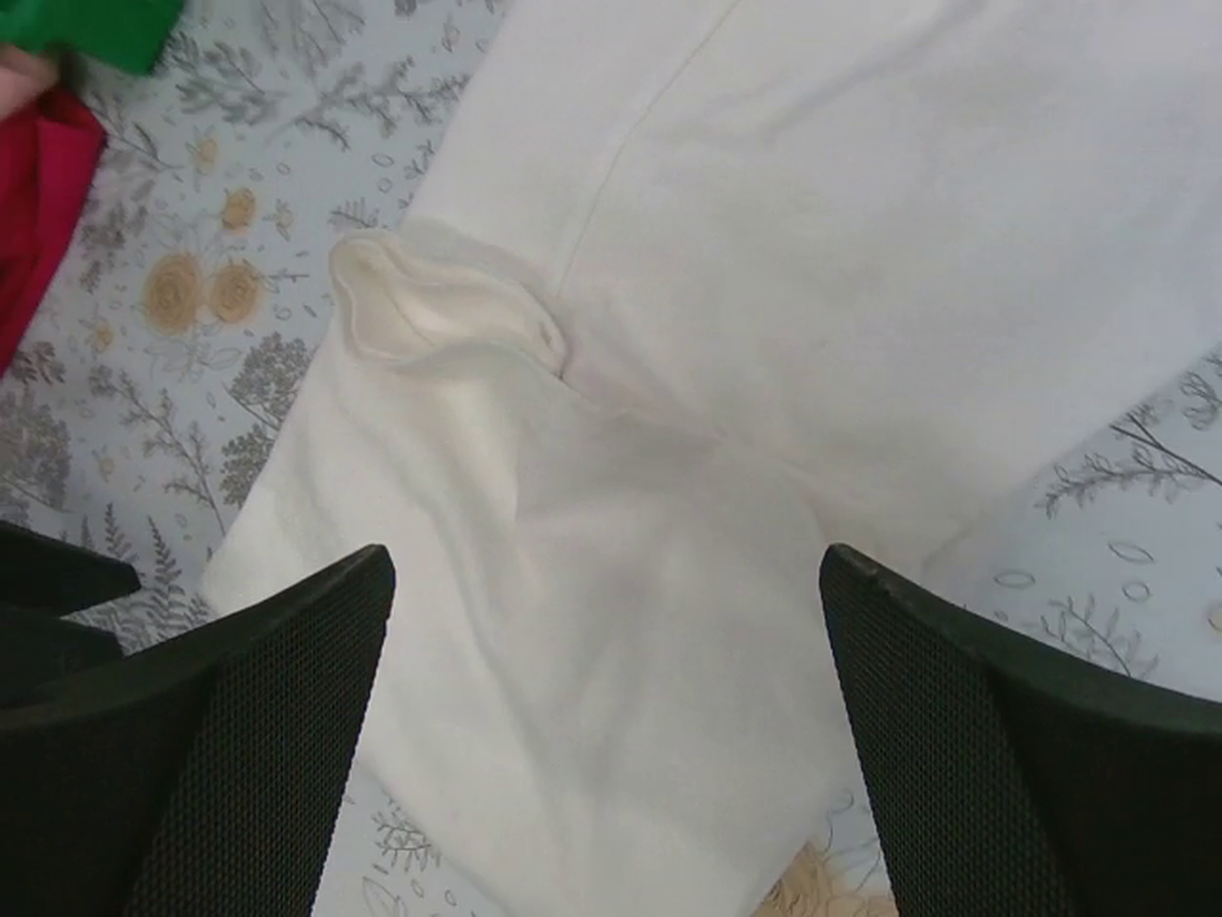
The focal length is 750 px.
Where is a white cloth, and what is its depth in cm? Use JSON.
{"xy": [881, 247], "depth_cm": 24.4}
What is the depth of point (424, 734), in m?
0.261
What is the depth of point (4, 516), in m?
0.402
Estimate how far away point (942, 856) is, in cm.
9.5
